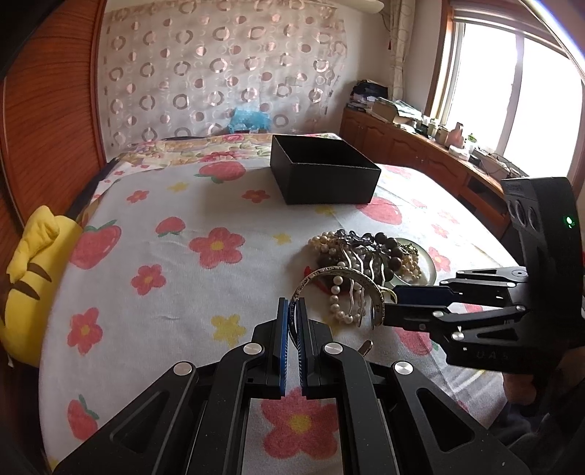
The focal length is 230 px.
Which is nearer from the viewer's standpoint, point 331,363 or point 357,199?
point 331,363

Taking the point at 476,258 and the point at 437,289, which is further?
the point at 476,258

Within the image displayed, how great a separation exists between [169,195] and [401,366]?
12.22 inches

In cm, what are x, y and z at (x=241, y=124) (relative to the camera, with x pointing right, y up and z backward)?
(-46.3, 112.5, -178.0)

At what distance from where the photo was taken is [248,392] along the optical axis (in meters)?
0.065

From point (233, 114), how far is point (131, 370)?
2145mm

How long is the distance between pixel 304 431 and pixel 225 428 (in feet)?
0.307

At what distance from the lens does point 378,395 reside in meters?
0.063

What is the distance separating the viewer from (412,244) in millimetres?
232

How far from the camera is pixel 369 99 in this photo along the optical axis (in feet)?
5.644

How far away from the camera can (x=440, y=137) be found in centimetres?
134.7

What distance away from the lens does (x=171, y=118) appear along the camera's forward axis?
153.9cm

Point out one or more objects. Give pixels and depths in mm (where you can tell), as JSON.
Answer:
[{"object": "yellow plush", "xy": [29, 270]}, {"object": "wooden cabinet", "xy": [421, 153], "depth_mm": 1290}]

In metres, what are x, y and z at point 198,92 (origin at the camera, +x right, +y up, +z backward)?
(-0.808, 1.351, -1.473)

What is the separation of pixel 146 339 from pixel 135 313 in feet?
0.089

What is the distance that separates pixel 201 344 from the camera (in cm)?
13.8

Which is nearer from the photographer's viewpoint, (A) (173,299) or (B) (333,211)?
(A) (173,299)

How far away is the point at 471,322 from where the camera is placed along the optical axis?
94 mm
